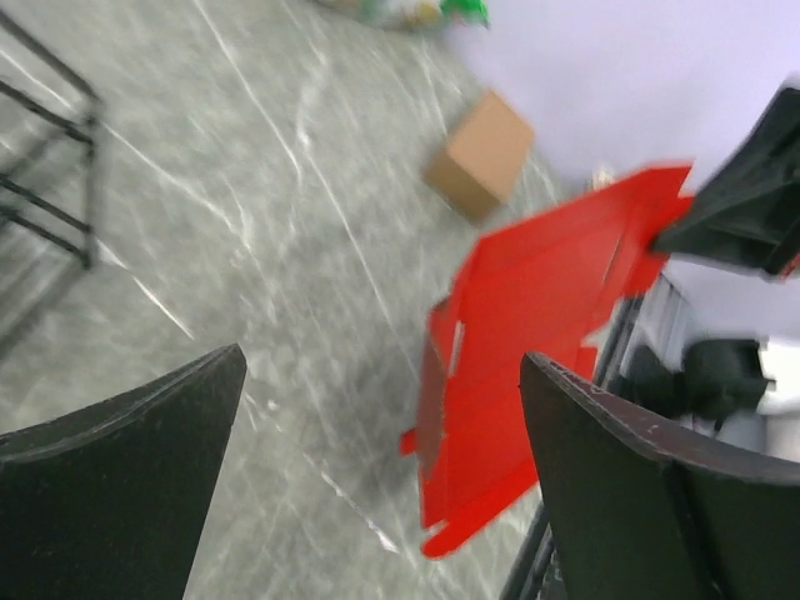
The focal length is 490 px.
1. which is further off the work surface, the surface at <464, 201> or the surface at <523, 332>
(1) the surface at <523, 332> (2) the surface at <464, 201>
(1)
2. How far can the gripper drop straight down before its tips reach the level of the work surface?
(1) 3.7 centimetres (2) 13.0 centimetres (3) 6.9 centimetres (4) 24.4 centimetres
(4)
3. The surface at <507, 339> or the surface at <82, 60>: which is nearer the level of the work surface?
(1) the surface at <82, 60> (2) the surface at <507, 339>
(1)
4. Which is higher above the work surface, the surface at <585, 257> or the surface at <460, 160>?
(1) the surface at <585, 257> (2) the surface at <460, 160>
(1)
